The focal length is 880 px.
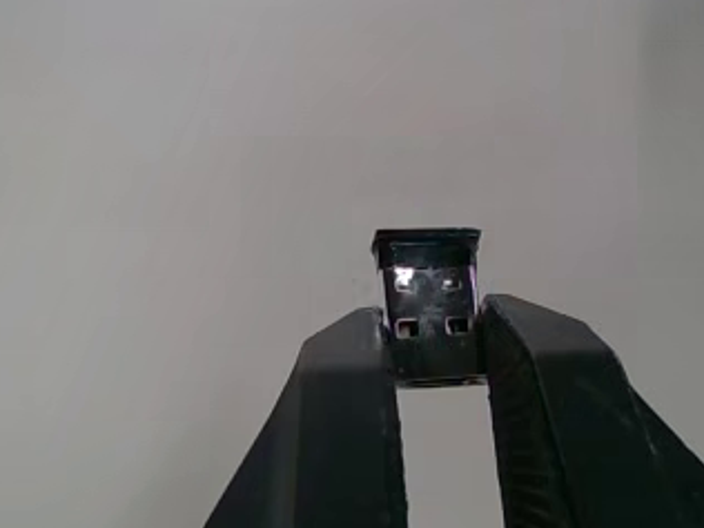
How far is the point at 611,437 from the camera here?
2.73 inches

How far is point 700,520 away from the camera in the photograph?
0.065 metres

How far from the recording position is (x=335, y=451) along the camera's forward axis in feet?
0.228

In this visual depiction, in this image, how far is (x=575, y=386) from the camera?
74mm

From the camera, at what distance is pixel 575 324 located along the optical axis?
8.7cm

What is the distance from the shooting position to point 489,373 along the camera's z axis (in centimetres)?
9.8

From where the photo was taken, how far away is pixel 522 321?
0.290 ft
